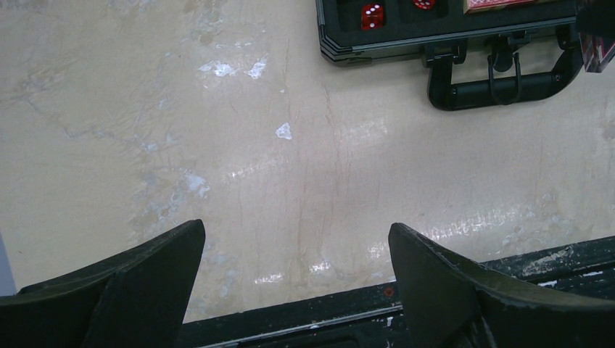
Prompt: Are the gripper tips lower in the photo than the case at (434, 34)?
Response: yes

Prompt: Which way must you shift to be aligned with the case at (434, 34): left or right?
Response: right

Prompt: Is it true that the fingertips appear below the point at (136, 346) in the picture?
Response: no

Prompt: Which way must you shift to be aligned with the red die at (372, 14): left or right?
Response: right

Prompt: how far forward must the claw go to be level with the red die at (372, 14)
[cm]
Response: 20.2

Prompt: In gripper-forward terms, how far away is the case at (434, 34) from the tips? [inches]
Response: 7.2

